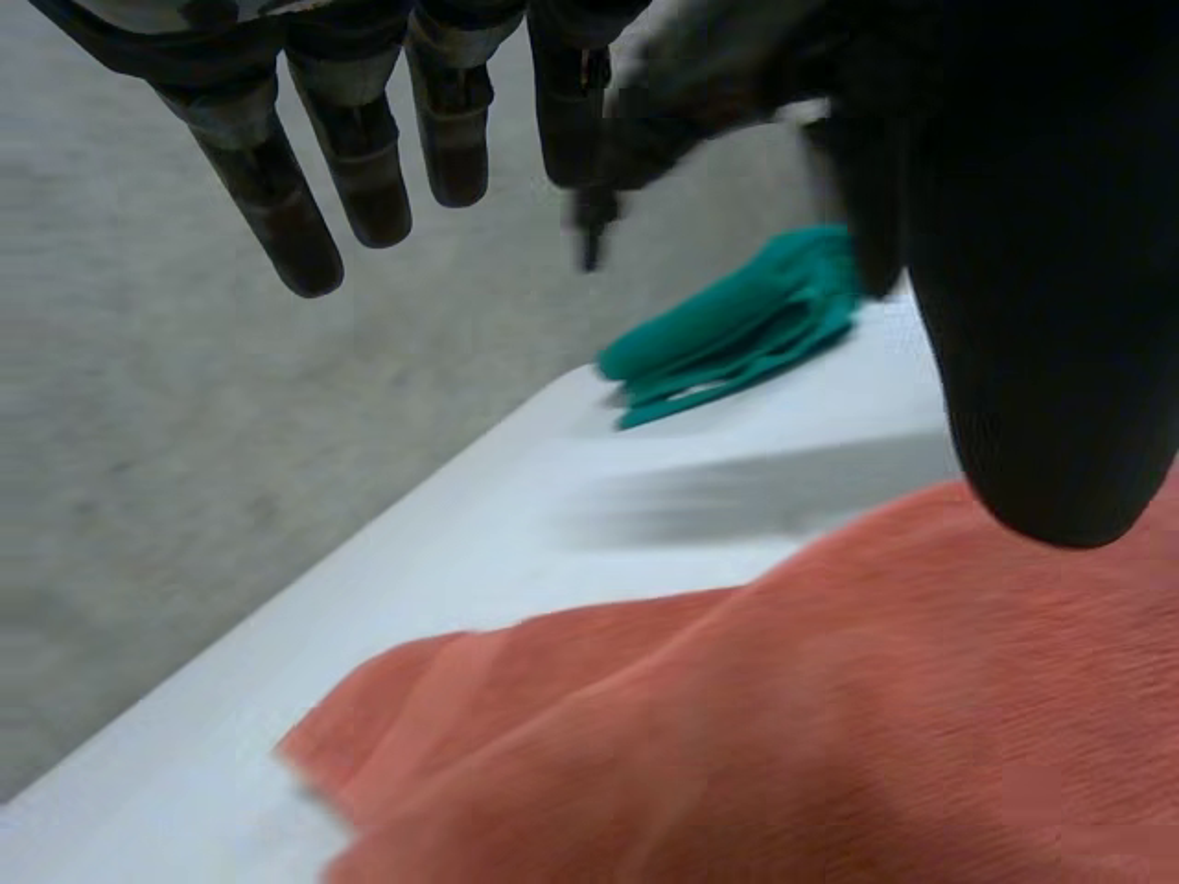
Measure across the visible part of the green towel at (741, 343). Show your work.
True size ≈ 8.5 cm
Endpoints: (709, 287), (763, 379)
Apparent size = √((763 − 709)² + (379 − 287)²) = 107 px
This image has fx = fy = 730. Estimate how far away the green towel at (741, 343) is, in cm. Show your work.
Distance from the camera = focal length × true size / apparent size = 730 × 8.5 / 107 = 58.0 cm
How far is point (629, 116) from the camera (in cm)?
27.8
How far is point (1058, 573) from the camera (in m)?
0.230
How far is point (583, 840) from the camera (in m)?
0.213
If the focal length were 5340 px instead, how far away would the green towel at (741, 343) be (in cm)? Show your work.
Distance from the camera = focal length × true size / apparent size = 5340 × 8.5 / 107 = 424.2 cm
